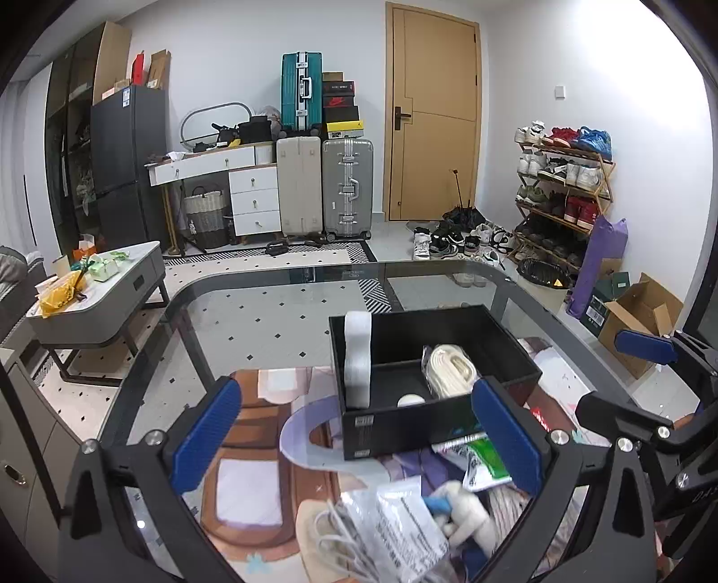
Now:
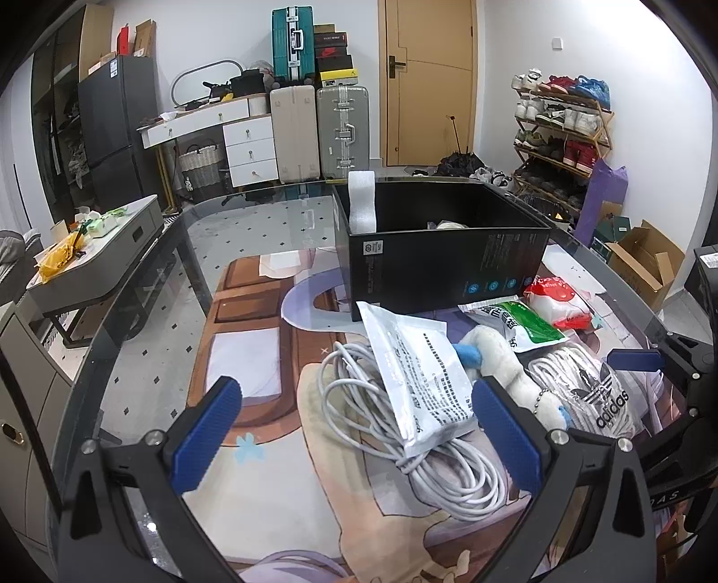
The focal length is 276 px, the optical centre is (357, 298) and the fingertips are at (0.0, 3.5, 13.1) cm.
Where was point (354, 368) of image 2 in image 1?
[344, 530]
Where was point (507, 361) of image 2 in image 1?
[474, 514]
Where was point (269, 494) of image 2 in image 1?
out of view
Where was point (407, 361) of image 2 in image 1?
[388, 530]
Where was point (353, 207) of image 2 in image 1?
[349, 351]
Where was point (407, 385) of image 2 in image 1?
[388, 554]
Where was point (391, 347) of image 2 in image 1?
[373, 523]
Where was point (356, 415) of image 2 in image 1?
[345, 550]
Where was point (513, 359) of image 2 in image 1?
[479, 511]
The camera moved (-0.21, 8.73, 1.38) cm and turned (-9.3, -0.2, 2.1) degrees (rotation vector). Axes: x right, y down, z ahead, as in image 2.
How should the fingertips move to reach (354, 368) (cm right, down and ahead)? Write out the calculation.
Same point in image 1: (344, 530)
Lens distortion: too large to triangulate
Estimated depth ≈ 13.7 cm
Right of the camera = (x - centre x) × depth / focal length = (354 - 357) × 13.7 / 276 = -0.1 cm
Down from the camera = (y - centre y) × depth / focal length = (368 - 298) × 13.7 / 276 = 3.5 cm
Offset = (right, down, depth) - fingertips = (-0.1, 3.5, 13.7) - (0.0, 3.5, 13.1) = (-0.1, 0.0, 0.6) cm
Would the fingertips close on that exact spot? maybe
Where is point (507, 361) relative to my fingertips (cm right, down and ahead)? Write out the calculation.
Same point in image 1: (474, 514)
Lens distortion: too large to triangulate
Estimated depth ≈ 13.7 cm
Right of the camera ≈ 8.5 cm
Down from the camera ≈ 3.6 cm
Offset = (right, down, depth) - fingertips = (8.5, 3.6, 13.7) - (0.0, 3.5, 13.1) = (8.5, 0.1, 0.6) cm
Would the fingertips close on that exact spot? no
